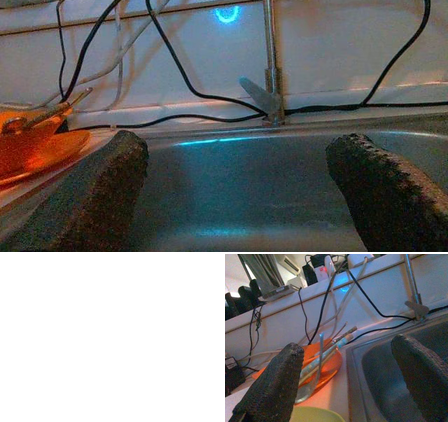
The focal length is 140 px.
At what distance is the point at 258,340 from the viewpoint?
53.3cm

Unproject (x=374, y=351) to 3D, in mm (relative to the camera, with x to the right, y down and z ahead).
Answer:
(105, 37, 393)

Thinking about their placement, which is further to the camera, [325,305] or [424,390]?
[325,305]

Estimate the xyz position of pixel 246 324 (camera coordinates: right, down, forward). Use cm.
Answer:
(-33.1, -4.8, 51.6)

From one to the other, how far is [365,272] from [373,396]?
374mm

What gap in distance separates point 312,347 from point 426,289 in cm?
40.6

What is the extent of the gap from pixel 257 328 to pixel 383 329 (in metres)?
0.412

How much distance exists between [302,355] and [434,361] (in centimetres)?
7.5

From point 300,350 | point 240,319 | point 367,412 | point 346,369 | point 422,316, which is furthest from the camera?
point 240,319

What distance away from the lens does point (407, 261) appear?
40.4 cm

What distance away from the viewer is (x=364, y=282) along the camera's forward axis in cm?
46.3

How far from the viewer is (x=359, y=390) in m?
0.222

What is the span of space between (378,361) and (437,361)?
33.4 centimetres

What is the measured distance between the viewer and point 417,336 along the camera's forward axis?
0.392m

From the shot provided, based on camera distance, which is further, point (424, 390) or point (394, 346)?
point (394, 346)

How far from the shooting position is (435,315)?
426mm

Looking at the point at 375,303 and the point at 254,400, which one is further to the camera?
the point at 375,303

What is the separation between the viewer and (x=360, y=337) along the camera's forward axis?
19.26 inches

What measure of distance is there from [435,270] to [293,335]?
1.678ft

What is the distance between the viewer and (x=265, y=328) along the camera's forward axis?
0.522 meters

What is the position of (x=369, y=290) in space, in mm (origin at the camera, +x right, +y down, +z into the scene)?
(110, -158, 468)

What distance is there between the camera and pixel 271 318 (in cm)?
51.0

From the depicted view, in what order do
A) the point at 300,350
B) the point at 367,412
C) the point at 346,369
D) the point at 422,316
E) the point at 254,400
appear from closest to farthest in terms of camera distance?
1. the point at 254,400
2. the point at 300,350
3. the point at 367,412
4. the point at 346,369
5. the point at 422,316
